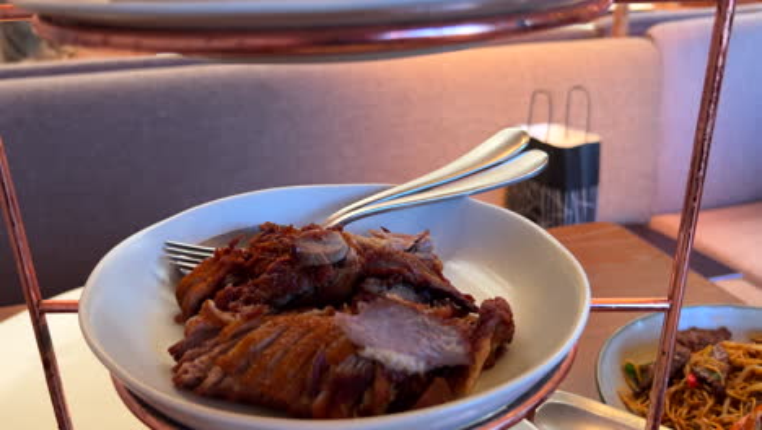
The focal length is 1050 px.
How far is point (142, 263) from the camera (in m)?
0.468
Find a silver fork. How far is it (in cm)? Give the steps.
Location: (425, 188)
Opposite edges: (171, 259), (543, 152)
Size in pixels = sqrt((543 - 171)**2 + (259 - 152)**2) = 387 px
Physical size ~ 18.5 cm
Distance from the camera = focal length * physical size / size in pixels = 1050 * 18.5 / 387 = 50.2 cm
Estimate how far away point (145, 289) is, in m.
0.461
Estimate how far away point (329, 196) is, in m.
0.526
